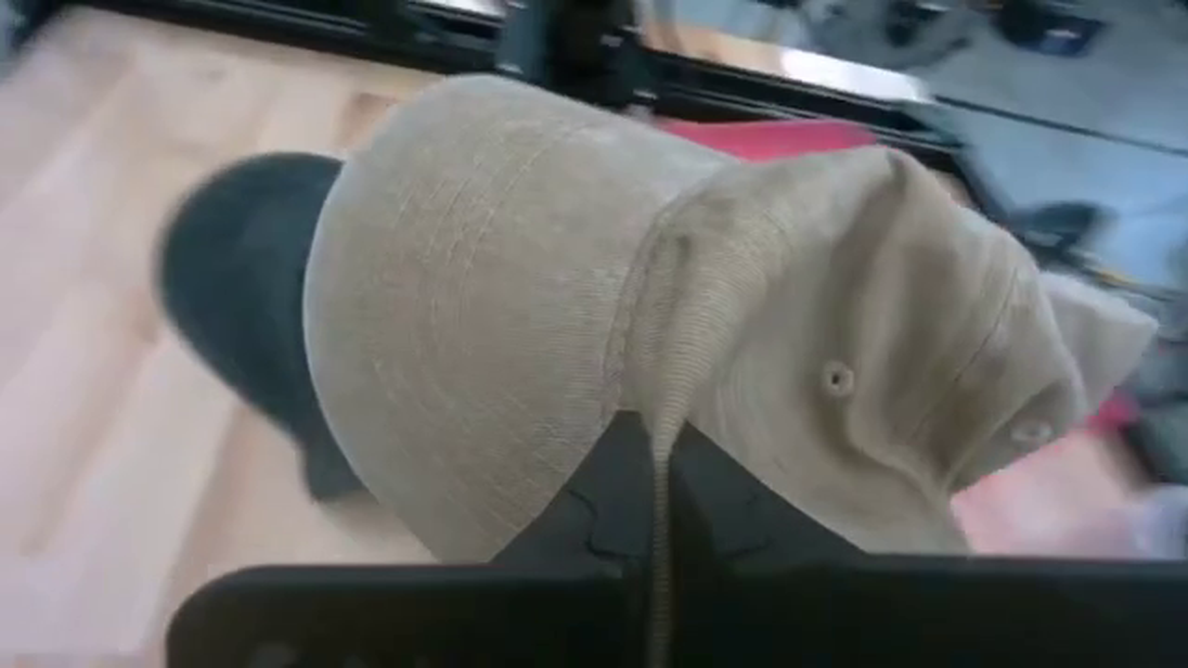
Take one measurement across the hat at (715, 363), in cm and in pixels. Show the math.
Actual size ≈ 18.1 cm
Endpoints: (306, 290), (1068, 426)
Size in pixels = √((1068 - 306)² + (426 - 290)²) = 774 px
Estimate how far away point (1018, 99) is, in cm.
301.2
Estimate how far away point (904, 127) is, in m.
0.570
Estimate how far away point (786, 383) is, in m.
0.124
